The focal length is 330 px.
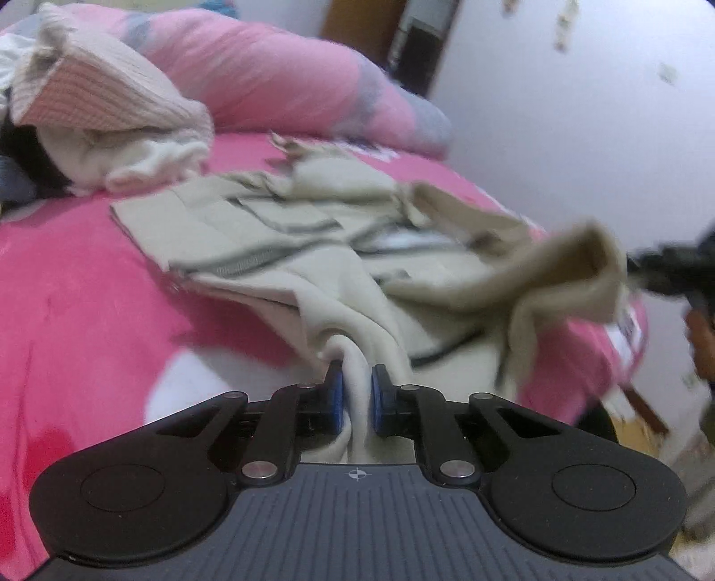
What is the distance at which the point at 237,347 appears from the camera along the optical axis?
0.22m

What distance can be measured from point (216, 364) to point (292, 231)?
18.2cm

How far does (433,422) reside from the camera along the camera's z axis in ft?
0.26

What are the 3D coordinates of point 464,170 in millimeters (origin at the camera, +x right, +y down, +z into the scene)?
(598, -695, 1758)

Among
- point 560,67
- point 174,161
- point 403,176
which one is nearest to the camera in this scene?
point 174,161

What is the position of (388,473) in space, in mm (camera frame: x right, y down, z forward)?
(6, 37, 60)

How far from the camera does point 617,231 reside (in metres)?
1.10

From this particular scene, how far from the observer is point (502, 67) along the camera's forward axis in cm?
139.8

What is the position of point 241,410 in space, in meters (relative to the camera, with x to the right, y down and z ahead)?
(-0.033, 0.033, 0.087)

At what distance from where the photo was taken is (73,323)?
18.5 cm

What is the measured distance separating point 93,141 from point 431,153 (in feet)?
3.35

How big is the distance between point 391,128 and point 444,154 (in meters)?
0.28

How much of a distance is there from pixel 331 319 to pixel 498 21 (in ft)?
6.89

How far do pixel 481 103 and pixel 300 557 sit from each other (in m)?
2.00

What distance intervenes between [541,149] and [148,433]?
1.74 meters

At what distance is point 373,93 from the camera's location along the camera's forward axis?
82.9 centimetres

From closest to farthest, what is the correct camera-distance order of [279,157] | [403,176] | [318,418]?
[318,418]
[279,157]
[403,176]

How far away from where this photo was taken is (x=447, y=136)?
1074 millimetres

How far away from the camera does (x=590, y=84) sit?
1.03 meters

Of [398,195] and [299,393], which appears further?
[398,195]

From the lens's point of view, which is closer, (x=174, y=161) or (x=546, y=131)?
(x=174, y=161)

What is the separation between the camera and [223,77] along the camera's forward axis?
53.2cm

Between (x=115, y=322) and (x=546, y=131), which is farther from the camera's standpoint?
(x=546, y=131)
